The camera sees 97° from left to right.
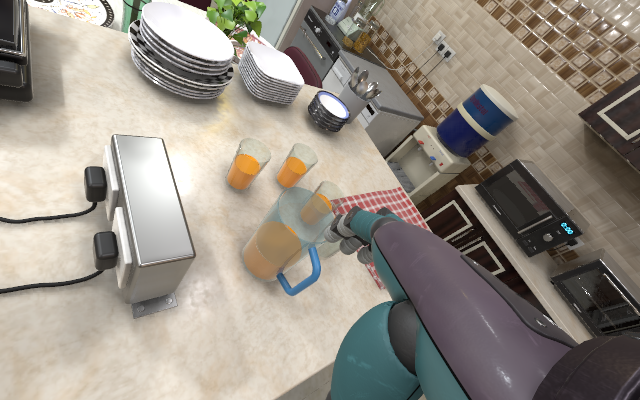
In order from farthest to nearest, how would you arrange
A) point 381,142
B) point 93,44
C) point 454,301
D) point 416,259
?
point 381,142 → point 93,44 → point 416,259 → point 454,301

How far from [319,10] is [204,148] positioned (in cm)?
235.8

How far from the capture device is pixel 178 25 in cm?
74.8

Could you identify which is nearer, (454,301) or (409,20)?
(454,301)

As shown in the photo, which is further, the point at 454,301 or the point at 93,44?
the point at 93,44

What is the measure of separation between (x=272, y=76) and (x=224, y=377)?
0.78 meters

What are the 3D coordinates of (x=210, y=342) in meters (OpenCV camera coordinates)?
(-0.177, 0.230, 0.459)

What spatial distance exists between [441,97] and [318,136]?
1.75m

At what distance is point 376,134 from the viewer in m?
2.19

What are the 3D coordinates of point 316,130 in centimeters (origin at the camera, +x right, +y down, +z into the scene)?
(-1.3, -25.4, 103.5)

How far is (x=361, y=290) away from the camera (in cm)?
70.4

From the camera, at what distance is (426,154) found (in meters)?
2.06

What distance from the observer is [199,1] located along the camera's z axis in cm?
168.0

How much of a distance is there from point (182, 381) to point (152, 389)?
0.04 metres

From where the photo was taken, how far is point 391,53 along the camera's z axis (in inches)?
103.67

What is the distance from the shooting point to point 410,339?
0.09 m

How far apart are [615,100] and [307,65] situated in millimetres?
1543

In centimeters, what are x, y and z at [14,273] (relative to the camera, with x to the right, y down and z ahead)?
(-40.8, 9.8, 37.9)

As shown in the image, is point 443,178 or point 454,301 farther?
point 443,178

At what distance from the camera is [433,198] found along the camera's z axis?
7.950ft

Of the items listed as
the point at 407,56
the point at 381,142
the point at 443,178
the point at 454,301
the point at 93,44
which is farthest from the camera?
the point at 407,56

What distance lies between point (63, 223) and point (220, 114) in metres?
0.46

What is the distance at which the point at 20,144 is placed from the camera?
1.551 feet
